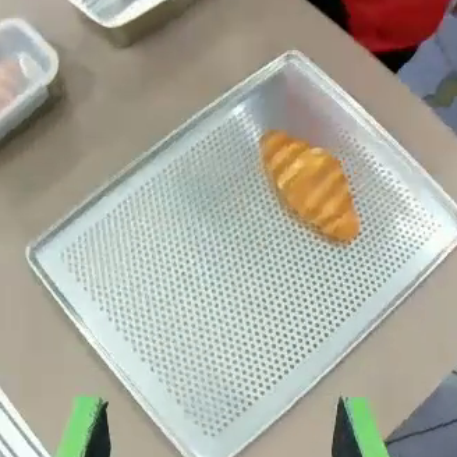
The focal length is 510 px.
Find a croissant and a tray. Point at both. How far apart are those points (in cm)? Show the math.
Croissant: at (308, 186), depth ≈ 50.7 cm
Tray: at (192, 291), depth ≈ 52.5 cm
Difference in the image plane ≈ 16.1 cm
Depth difference = 52.5 - 50.7 = 1.8 cm
Total distance = √(difference in the image plane² + depth difference²) = √(16.1² + 1.8²) = 16.2 cm
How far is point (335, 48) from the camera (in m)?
0.601
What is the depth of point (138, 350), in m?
0.510
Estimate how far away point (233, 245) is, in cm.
53.6
